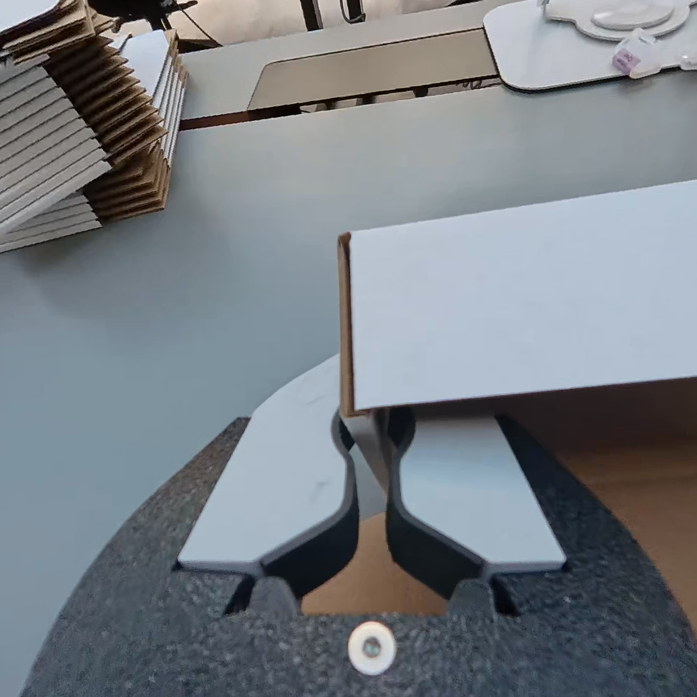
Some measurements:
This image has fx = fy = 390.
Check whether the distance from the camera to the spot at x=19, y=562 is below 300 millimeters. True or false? True.
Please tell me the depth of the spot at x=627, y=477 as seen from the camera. 146 millimeters.
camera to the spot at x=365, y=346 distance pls 86 millimeters.
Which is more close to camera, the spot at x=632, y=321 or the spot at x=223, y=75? The spot at x=632, y=321.
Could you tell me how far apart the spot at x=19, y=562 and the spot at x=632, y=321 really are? 261 millimeters.
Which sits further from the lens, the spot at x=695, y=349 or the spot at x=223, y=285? The spot at x=223, y=285.
